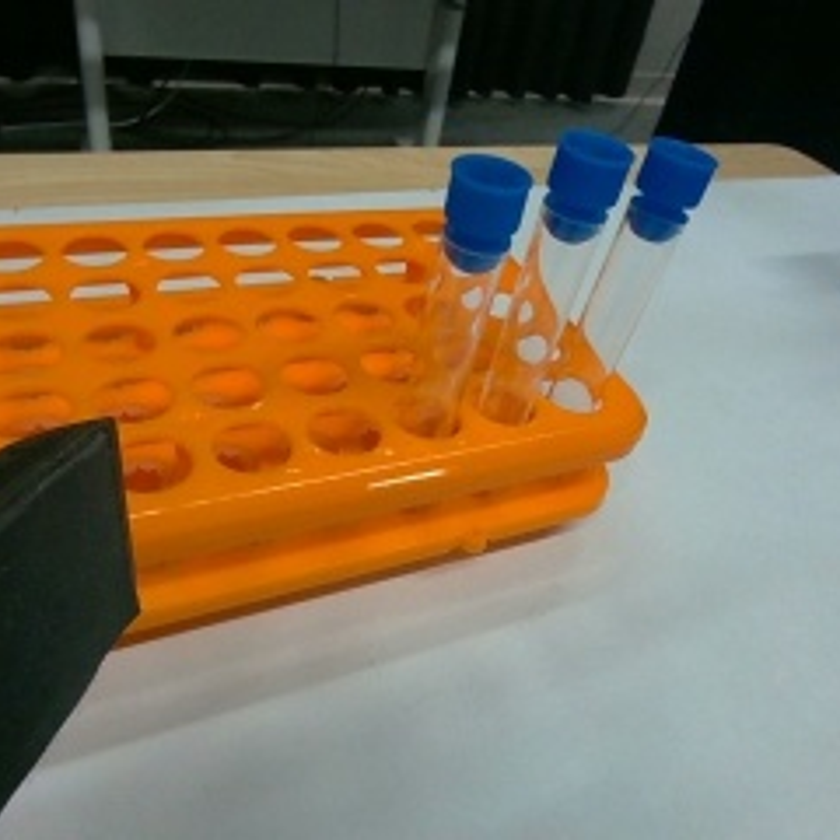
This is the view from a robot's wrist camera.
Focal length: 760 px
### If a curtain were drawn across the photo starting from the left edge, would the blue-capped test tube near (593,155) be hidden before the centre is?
no

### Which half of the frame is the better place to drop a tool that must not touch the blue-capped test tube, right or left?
left

